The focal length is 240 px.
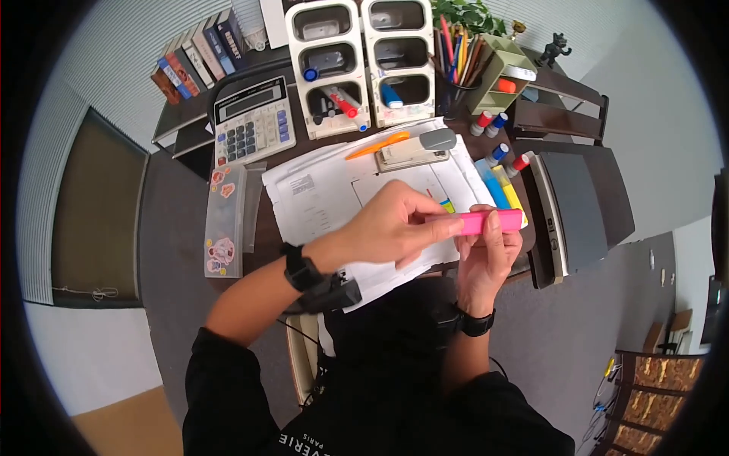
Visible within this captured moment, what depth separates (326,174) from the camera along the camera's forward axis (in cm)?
35.1

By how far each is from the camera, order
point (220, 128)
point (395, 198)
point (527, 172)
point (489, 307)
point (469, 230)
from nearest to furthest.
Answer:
1. point (395, 198)
2. point (469, 230)
3. point (489, 307)
4. point (220, 128)
5. point (527, 172)

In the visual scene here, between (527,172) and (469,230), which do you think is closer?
(469,230)

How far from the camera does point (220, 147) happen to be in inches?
13.55

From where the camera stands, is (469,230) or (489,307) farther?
(489,307)

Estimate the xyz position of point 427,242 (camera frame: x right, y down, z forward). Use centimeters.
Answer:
(5.0, 1.3, 21.5)

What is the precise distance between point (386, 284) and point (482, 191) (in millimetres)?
223

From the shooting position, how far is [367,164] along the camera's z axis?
1.181 ft

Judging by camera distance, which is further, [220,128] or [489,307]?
[220,128]

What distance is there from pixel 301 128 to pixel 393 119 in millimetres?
161

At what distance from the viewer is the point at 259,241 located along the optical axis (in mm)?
332

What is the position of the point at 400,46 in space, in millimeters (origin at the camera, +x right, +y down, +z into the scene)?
(51, -344, 344)

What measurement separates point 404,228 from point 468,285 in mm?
129

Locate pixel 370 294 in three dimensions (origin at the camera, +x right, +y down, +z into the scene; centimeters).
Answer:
(-0.5, 9.5, 32.7)

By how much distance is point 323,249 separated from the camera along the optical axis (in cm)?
23.0

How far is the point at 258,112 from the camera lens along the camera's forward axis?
0.36m

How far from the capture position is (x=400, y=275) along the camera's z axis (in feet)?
1.07

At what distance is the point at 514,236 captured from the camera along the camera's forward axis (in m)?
0.24

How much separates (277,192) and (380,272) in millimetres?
198

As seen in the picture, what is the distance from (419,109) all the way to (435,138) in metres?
0.08

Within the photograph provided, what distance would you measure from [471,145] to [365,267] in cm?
29.1

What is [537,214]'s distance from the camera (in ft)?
1.71

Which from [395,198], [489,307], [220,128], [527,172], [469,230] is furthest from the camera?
[527,172]
